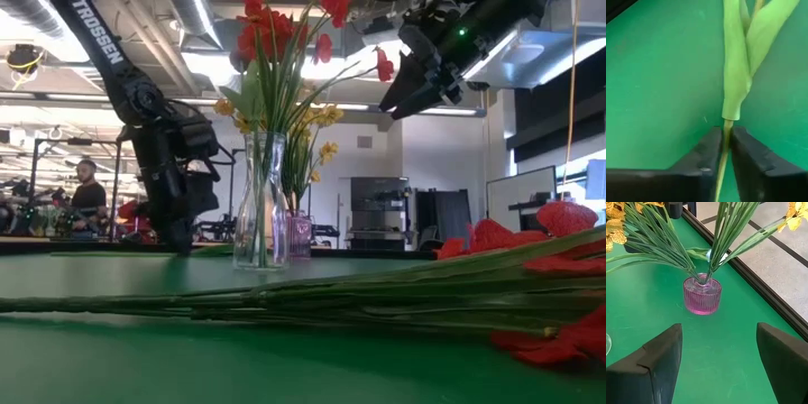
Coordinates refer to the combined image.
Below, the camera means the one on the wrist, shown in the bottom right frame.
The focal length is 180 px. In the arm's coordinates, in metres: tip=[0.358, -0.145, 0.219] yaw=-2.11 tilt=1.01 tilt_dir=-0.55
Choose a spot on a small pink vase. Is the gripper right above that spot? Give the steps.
Small pink vase: pixel (702, 294)
Where the gripper would land: (705, 397)
Gap right in the picture: about -0.004 m
Gap up in the picture: about 0.153 m
Picture right, in the arm's axes = (cos(yaw), sin(yaw)) = (cos(-2.11), sin(-2.11)) = (-0.513, -0.858)
Picture up, in the arm's axes = (-sin(yaw), cos(yaw)) = (0.858, -0.513)
Move = gap right * picture right + gap up * picture up = -0.004 * (-0.513, -0.858) + 0.153 * (0.858, -0.513) = (0.133, -0.075) m
Goal = tip + move = (0.358, -0.145) + (0.133, -0.075) = (0.491, -0.220) m
Length of the move = sqrt(0.133^2 + (-0.075)^2) = 0.153 m
Lined up (within 0.02 m)? 0.153 >= 0.02, so no
